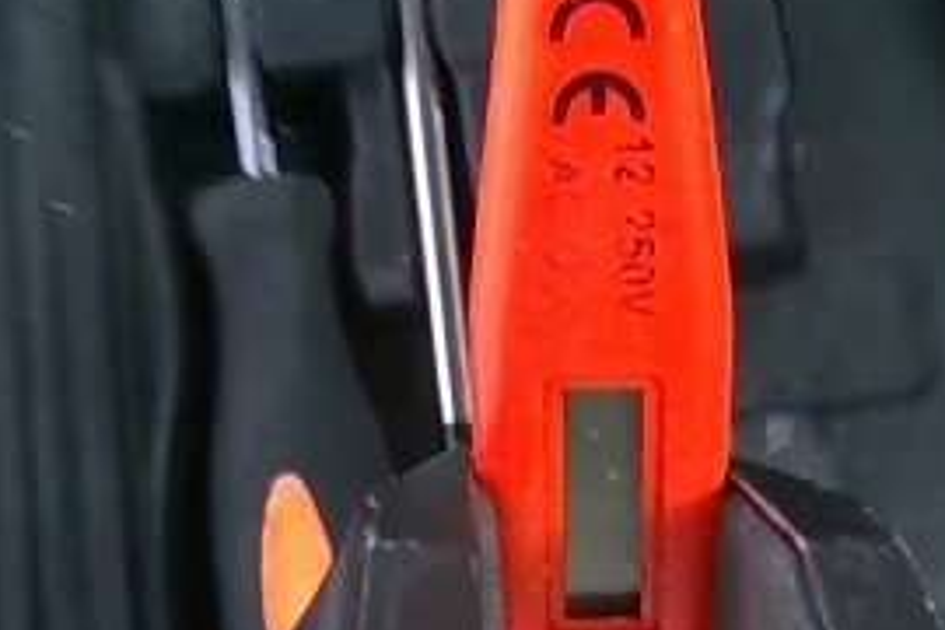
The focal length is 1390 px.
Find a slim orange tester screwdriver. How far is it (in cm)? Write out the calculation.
Position in the image: (600, 274)
Endpoints: (473, 304), (728, 297)
Span in the image = sqrt((728 - 473)^2 + (304 - 297)^2) = 255 px
Actual span: about 1.6 cm
Depth = focal length * actual span / span in the image = 1390 * 1.6 / 255 = 8.7 cm
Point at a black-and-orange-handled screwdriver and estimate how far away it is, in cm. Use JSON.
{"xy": [295, 425], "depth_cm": 16.6}
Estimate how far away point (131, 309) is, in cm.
17.1
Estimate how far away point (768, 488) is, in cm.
9.1
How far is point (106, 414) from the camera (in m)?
0.166
